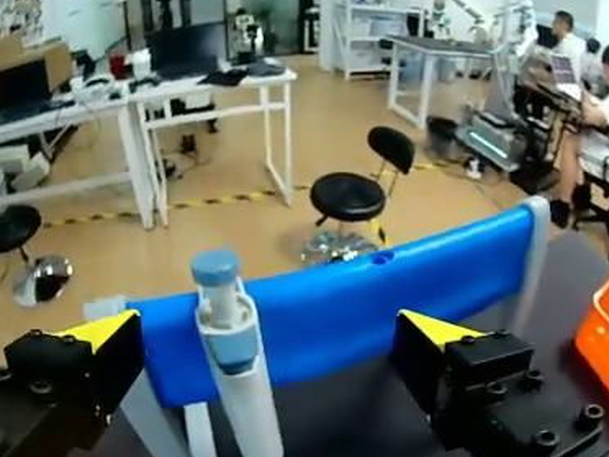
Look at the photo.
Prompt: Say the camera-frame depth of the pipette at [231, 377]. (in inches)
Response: 5.3 in

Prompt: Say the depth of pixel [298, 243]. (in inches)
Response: 69.2 in

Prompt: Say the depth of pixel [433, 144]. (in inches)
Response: 95.8 in

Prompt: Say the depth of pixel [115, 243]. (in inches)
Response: 66.6 in

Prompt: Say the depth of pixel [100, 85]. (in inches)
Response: 50.3 in

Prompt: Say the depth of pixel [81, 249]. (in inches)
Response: 64.0 in

